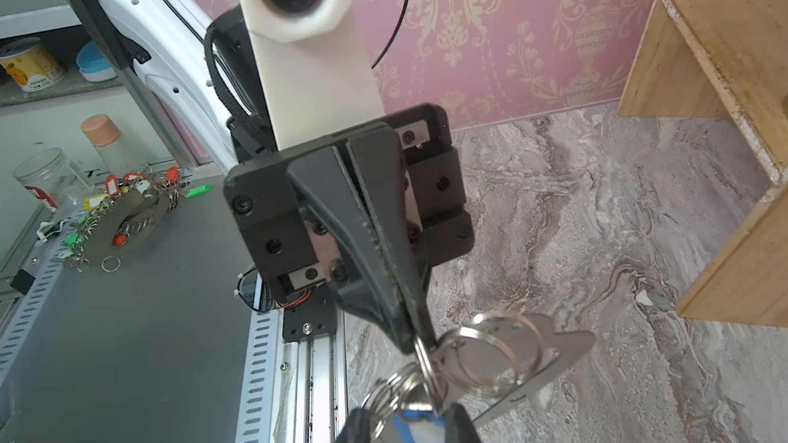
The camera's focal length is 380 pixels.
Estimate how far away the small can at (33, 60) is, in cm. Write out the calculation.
True span ≈ 7.3 cm
Edges: (12, 77), (46, 50)
Span in pixels = √((46 - 12)² + (77 - 50)²) = 43 px
Depth = focal length × true span / span in pixels = 380 × 7.3 / 43 = 64.5 cm
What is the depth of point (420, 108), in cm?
17.7
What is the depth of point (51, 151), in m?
0.69
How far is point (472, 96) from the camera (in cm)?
76.5
